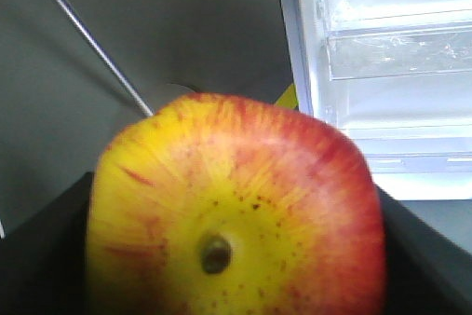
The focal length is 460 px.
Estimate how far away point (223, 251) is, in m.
0.086
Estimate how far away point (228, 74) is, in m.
1.377
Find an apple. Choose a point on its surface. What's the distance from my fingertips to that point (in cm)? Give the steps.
Where the fingertips would meet: at (231, 208), depth ≈ 12.0 cm
Apple: at (236, 214), depth ≈ 8.6 cm
Ahead = object depth - fingertip depth = 8.6 - 12.0 = -3.4 cm
Right of the fingertips ≈ 0.1 cm
Down from the fingertips ≈ -0.8 cm
Distance = √(ahead² + right² + down²) = √((-3.4)² + 0.1² + (-0.8)²) = 3.5 cm
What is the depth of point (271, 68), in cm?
134.1
